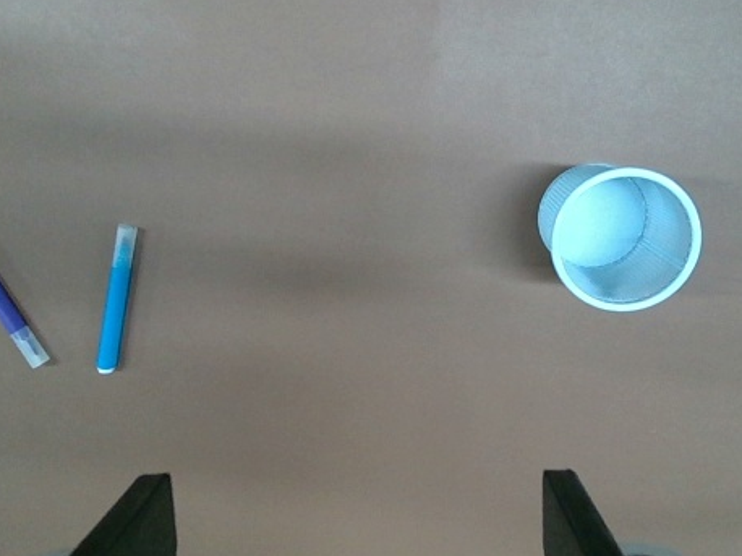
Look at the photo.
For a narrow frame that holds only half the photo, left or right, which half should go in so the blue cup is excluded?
left
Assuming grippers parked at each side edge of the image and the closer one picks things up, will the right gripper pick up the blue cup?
yes
